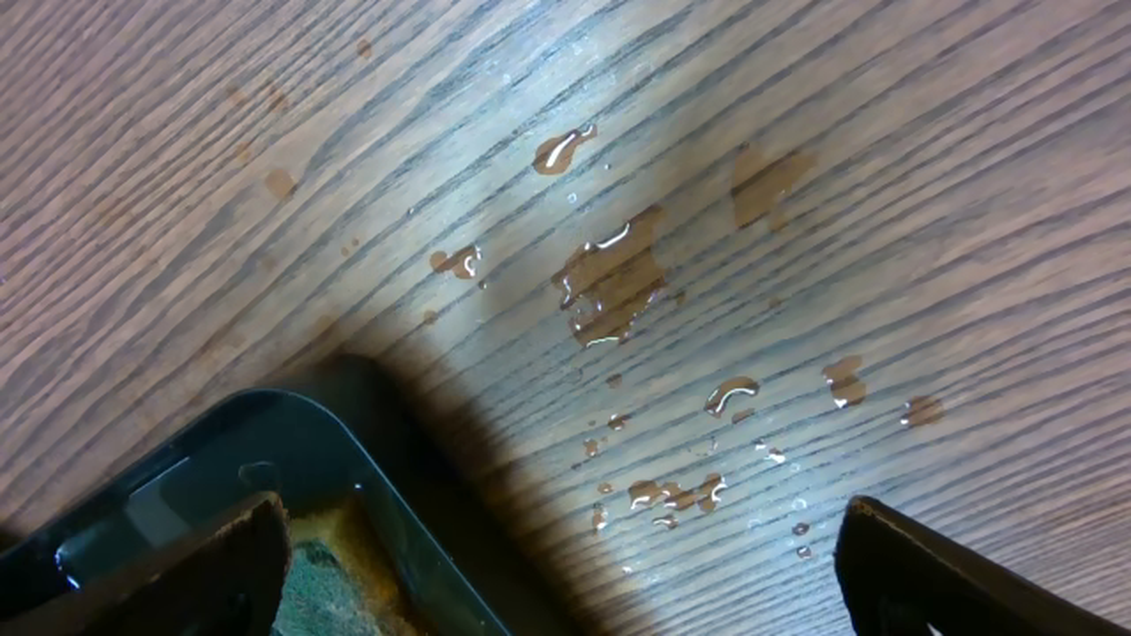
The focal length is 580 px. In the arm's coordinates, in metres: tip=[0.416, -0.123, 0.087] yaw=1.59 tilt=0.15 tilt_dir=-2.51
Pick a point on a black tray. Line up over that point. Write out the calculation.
Black tray: pixel (211, 469)
Where the gripper would land: (587, 337)
Offset right in the image ≈ -0.140 m
Offset up in the image ≈ -0.057 m
Image right, in the arm's axes = (cos(yaw), sin(yaw)) = (cos(1.59), sin(1.59)) = (-0.019, 1.000)
Image up, in the arm's axes = (-sin(yaw), cos(yaw)) = (-1.000, -0.019)
Move = offset right · image right + offset up · image up = -0.140 · (-0.019, 1.000) + (-0.057) · (-1.000, -0.019) = (0.060, -0.139) m
Goal = tip + move = (0.416, -0.123) + (0.060, -0.139) = (0.476, -0.262) m
Distance to move = √(0.060² + (-0.139)²) = 0.151 m
Lined up to begin with (within 0.02 m)? 0.151 ≥ 0.02, so no
